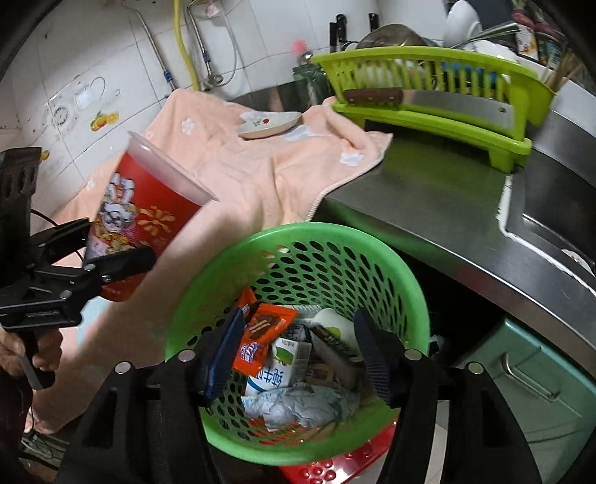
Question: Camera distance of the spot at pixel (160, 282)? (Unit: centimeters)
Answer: 25.5 centimeters

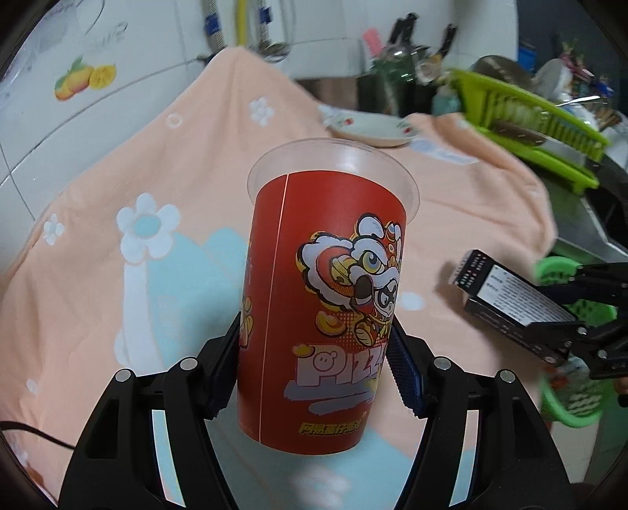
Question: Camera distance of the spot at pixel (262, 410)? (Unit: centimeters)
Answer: 7.3 centimeters

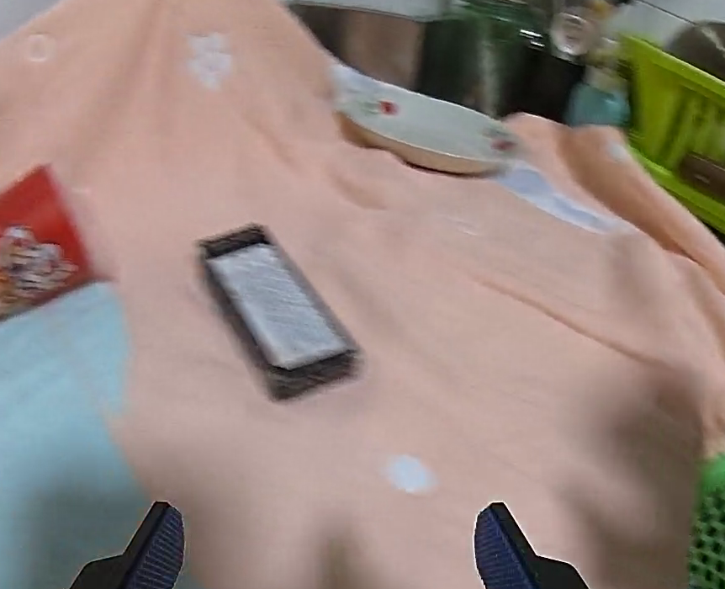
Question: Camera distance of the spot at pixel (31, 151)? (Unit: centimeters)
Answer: 31.3 centimeters

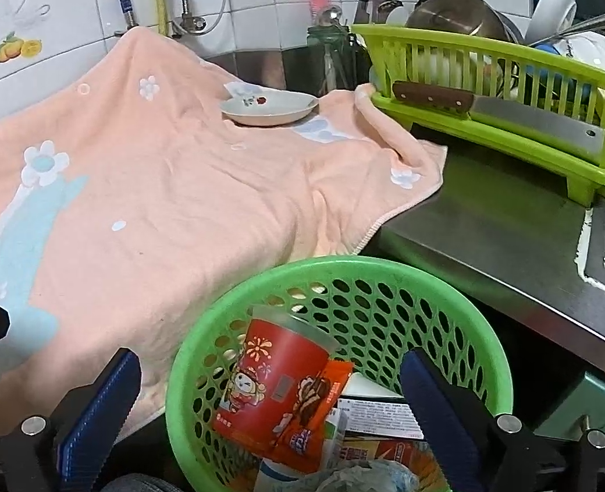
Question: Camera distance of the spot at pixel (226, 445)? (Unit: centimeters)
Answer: 29.4 centimeters

